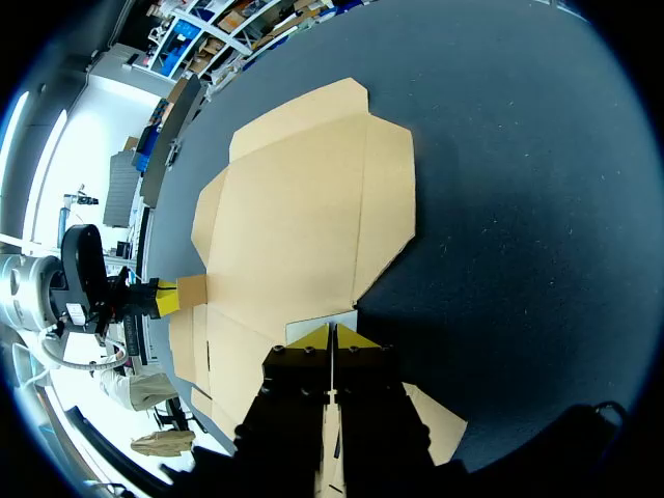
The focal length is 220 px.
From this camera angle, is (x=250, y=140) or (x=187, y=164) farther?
(x=187, y=164)

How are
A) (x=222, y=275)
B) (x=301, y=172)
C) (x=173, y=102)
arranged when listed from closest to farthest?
(x=301, y=172) < (x=222, y=275) < (x=173, y=102)

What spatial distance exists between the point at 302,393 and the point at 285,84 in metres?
0.30

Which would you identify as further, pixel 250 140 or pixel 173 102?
pixel 173 102

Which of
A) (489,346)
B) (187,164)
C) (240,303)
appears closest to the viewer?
(489,346)

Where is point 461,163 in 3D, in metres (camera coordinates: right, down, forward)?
(0.071, -0.048, 0.101)

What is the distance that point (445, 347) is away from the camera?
9.4cm

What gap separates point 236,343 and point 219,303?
50 millimetres

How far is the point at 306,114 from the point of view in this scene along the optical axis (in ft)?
0.57

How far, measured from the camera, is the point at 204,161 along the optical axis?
0.30m

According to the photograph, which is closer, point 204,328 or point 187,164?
point 204,328

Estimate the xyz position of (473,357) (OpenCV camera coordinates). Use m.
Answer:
(0.071, 0.055, 0.085)

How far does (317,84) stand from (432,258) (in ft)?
0.65

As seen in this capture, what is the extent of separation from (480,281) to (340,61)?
23.6 cm

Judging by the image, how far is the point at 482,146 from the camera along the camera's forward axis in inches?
3.70

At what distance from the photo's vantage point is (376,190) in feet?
0.41

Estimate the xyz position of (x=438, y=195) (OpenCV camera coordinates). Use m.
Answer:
(0.057, -0.029, 0.107)

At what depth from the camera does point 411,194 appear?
4.45 inches

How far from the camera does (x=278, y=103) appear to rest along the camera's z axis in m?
0.21

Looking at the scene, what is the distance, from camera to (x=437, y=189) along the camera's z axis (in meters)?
0.11

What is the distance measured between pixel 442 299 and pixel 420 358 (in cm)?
3.4

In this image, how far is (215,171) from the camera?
265 mm

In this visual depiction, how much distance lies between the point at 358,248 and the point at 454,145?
8.6 centimetres
